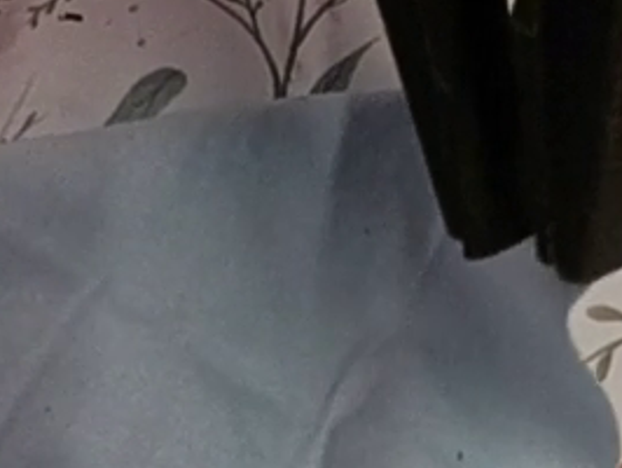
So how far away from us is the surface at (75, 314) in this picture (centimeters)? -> 14.1 centimeters
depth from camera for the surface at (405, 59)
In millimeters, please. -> 84 millimeters
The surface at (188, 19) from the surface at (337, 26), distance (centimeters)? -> 3.4 centimeters
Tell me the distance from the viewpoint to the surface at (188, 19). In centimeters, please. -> 17.5 centimeters
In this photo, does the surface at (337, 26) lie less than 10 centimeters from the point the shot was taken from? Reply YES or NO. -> NO
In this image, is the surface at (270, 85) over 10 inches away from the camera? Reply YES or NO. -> NO
